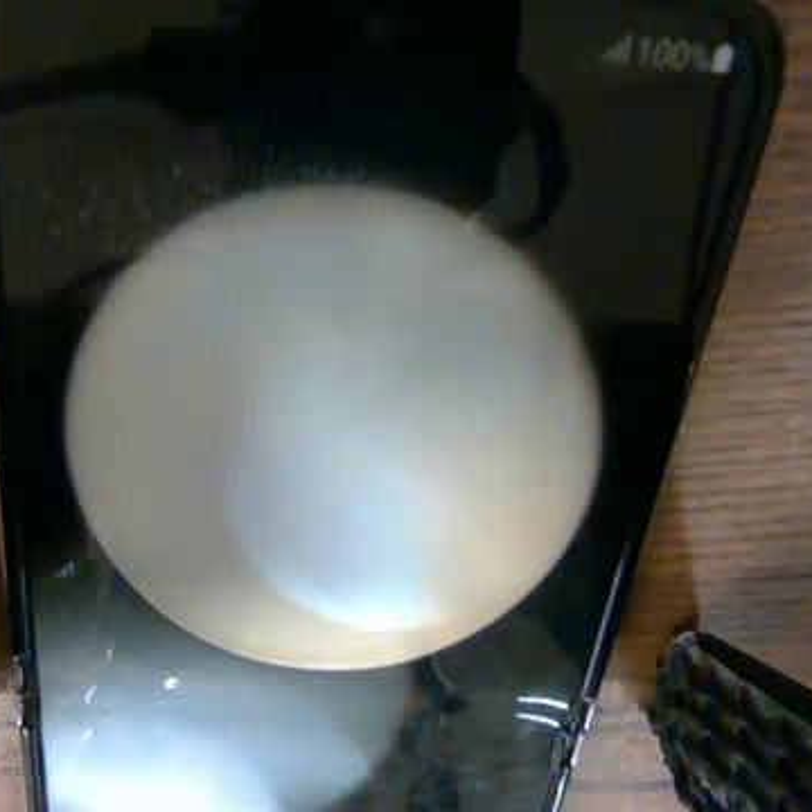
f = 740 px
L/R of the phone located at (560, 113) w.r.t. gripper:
right
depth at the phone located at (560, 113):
7 cm
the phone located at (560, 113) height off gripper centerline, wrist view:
7 cm up
